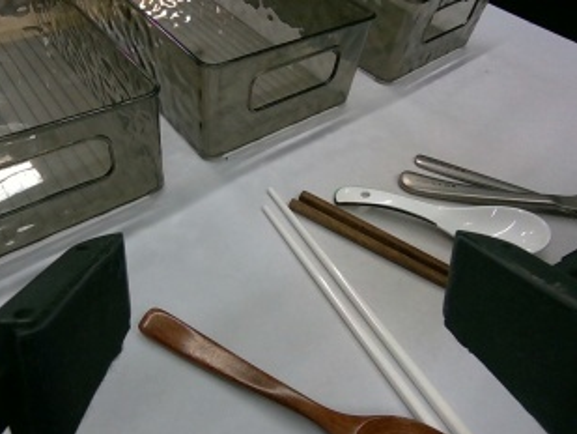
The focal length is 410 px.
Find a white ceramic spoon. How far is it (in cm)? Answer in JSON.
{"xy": [512, 225], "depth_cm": 26.4}
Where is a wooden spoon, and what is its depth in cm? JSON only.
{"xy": [172, 332], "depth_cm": 20.9}
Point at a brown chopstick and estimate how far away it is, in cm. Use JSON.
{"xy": [323, 212], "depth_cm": 27.4}
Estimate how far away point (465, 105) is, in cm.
37.5
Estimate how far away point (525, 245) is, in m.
0.253
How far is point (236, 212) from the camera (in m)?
0.270
